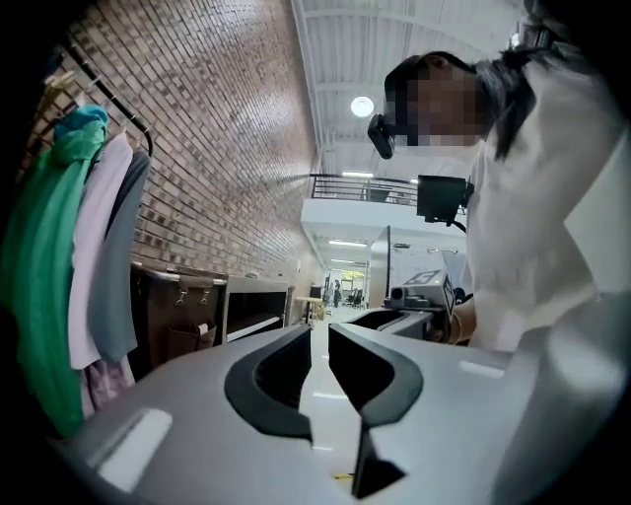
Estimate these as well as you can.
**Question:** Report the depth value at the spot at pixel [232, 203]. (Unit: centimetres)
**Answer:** Maybe 118 cm.

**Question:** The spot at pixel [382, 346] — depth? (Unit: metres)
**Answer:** The depth is 0.07 m.

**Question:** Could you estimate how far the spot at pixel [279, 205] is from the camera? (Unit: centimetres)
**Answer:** 221 cm from the camera.

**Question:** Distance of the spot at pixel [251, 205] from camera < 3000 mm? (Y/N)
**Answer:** Y

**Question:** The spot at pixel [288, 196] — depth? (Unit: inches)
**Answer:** Its depth is about 98 in.

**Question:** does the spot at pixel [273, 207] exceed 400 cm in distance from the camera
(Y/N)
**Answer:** N

